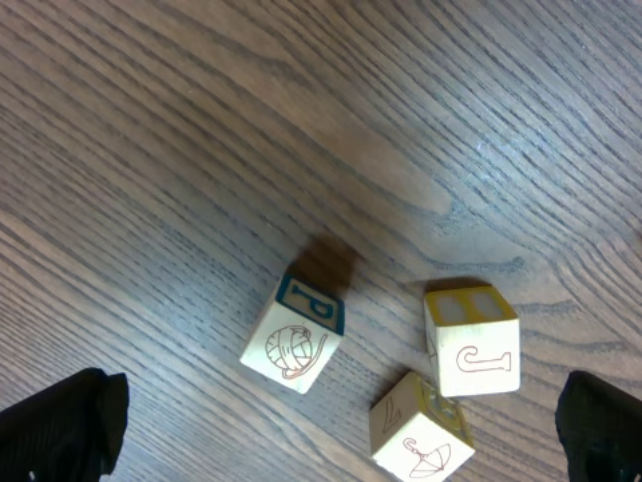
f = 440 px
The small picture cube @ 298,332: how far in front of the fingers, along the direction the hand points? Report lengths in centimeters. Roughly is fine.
I'd say 6 cm.

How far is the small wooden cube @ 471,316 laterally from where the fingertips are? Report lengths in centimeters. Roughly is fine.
Approximately 5 cm to the right.

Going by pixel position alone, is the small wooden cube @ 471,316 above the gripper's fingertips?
Yes.

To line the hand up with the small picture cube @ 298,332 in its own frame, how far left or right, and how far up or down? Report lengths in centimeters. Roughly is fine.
Go 1 cm to the left and 3 cm down.

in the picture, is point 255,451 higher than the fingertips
No.

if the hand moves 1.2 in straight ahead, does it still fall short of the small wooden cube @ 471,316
Yes

